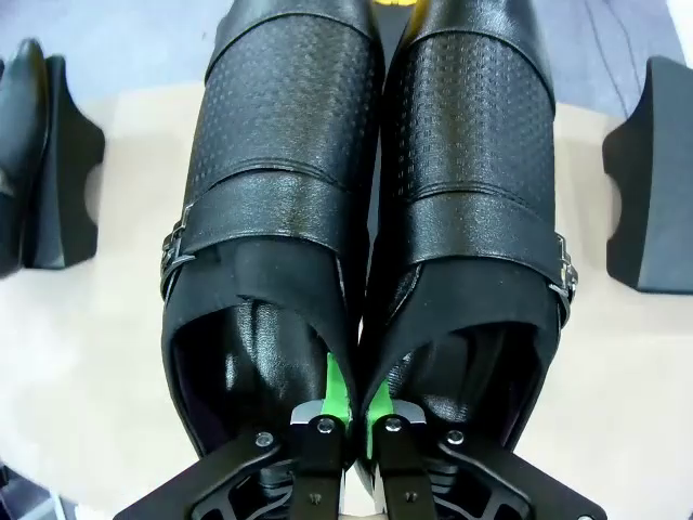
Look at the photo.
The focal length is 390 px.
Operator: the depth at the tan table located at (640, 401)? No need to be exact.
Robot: I'd estimate 0.37 m.
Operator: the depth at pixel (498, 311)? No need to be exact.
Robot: I'd estimate 0.10 m.
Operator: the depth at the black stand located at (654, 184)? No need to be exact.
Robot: I'd estimate 0.29 m.
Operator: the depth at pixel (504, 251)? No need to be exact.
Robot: I'd estimate 0.10 m.
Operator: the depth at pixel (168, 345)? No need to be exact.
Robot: I'd estimate 0.11 m.
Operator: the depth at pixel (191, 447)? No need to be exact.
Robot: I'd estimate 0.42 m.
